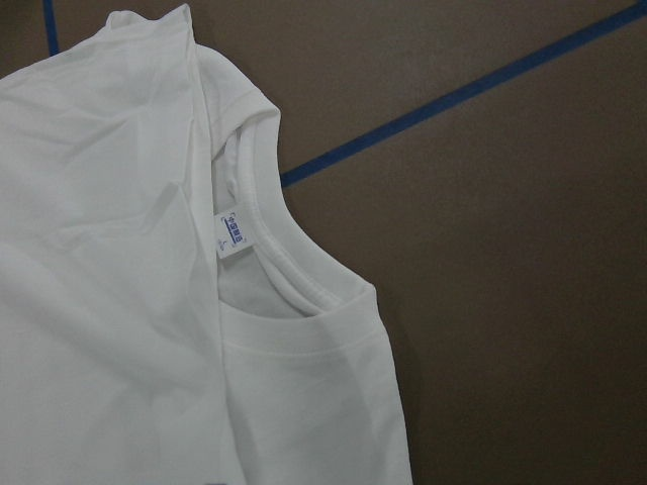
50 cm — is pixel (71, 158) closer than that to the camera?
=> yes
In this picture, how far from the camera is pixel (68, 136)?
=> 37.4 cm
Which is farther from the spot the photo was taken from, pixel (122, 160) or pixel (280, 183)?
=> pixel (122, 160)
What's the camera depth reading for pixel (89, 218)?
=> 33.8 cm
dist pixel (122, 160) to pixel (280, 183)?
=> 13.5 cm
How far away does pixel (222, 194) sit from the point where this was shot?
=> 31.3 cm
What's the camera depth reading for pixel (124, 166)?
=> 34.8 cm
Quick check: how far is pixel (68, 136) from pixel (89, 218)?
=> 8.4 cm
